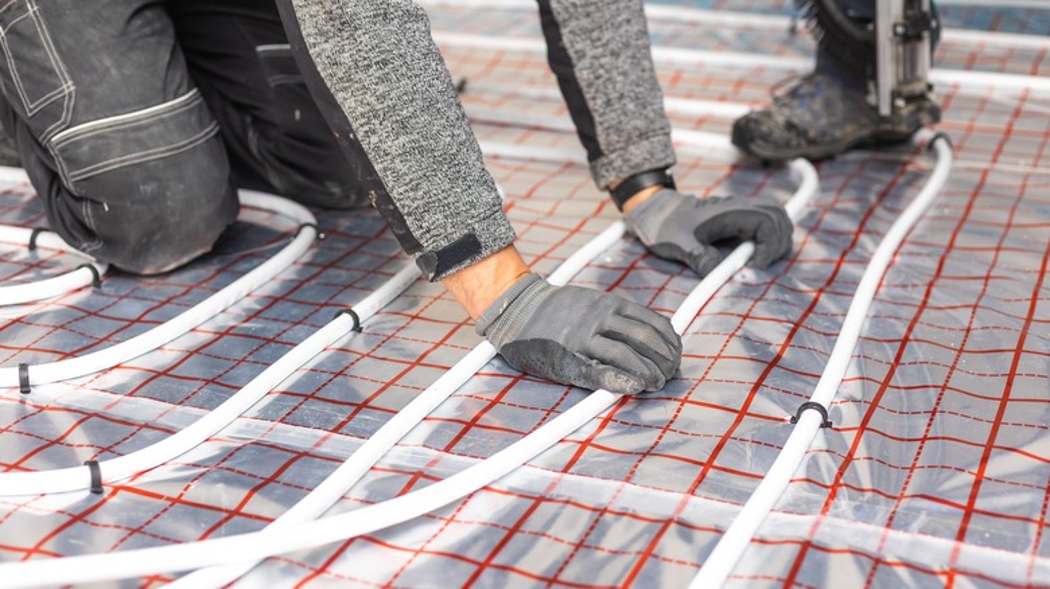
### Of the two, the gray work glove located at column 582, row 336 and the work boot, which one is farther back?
The farther one is the work boot.

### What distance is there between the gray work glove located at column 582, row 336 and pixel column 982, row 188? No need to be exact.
0.7m

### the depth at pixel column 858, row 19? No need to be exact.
2.1m.

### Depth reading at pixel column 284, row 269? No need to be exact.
Maybe 1.9m.

